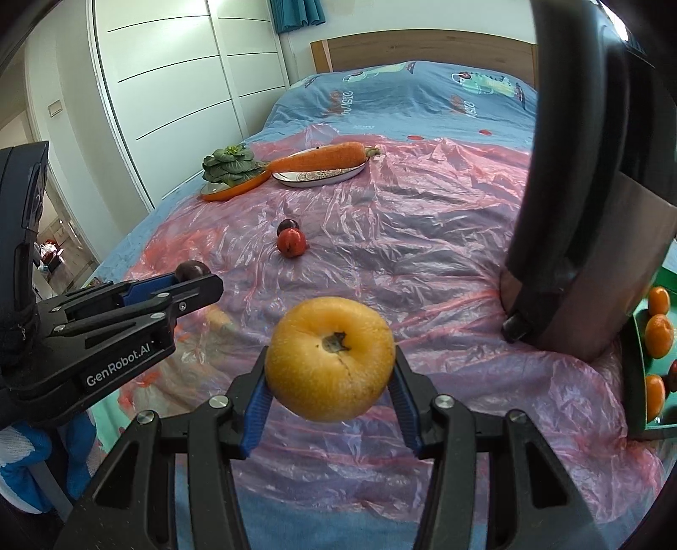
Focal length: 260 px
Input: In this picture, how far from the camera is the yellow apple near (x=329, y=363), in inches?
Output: I'd estimate 3 inches.
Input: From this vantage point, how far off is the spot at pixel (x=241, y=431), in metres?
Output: Estimated at 0.07 metres.
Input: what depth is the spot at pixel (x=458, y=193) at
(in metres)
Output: 0.30 metres, roughly.
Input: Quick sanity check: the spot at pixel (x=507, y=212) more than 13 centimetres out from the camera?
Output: Yes
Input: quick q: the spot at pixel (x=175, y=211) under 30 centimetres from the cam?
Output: No
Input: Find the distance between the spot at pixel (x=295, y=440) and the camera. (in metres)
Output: Estimated at 0.15 metres.
